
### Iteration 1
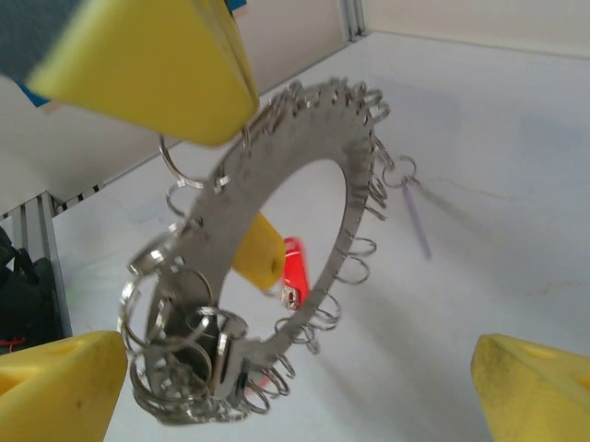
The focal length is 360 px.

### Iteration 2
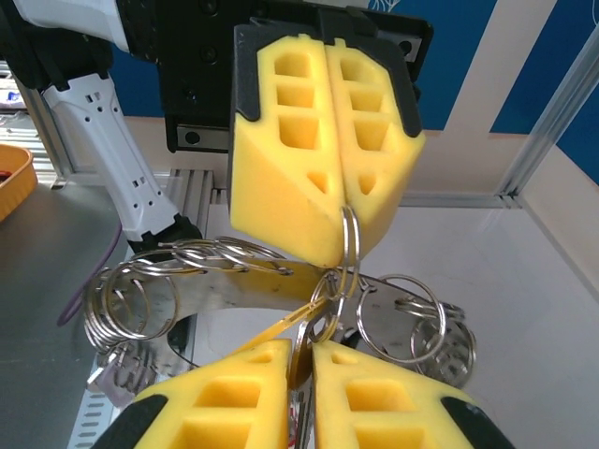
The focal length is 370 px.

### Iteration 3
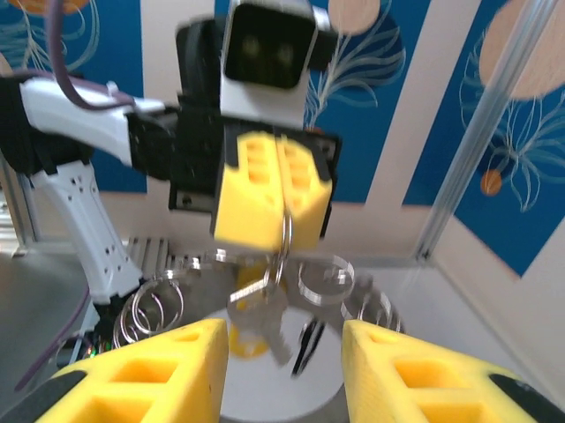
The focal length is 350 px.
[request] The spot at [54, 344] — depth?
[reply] roughly 56.6 cm
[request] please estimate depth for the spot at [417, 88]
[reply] roughly 76.1 cm
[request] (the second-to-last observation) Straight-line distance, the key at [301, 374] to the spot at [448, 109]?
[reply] roughly 78.3 cm
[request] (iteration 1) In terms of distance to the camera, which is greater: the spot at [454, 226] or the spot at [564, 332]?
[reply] the spot at [454, 226]
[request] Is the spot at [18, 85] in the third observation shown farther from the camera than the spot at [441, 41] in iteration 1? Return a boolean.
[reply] false
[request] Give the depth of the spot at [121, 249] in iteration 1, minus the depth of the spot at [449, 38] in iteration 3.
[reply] -24.9 cm
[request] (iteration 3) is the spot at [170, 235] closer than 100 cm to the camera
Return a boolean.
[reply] true
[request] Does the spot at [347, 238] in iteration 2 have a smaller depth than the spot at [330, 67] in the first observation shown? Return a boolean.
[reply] true
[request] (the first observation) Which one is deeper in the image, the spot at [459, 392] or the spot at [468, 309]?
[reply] the spot at [468, 309]
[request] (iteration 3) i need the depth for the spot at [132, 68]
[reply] roughly 63.5 cm
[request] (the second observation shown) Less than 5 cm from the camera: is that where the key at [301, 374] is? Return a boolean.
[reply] false
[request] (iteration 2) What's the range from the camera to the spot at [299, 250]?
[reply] roughly 9.0 cm
